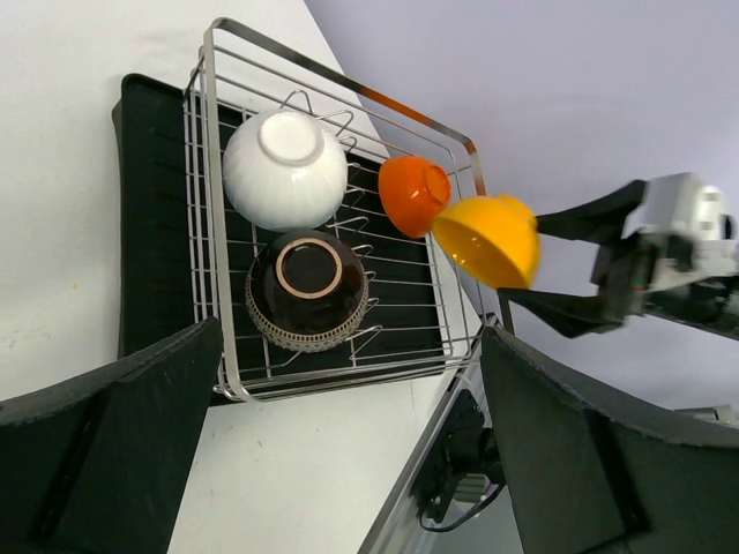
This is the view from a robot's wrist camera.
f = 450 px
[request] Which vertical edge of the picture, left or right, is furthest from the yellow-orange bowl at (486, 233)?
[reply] left
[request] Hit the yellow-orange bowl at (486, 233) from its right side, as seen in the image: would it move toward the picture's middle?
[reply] yes
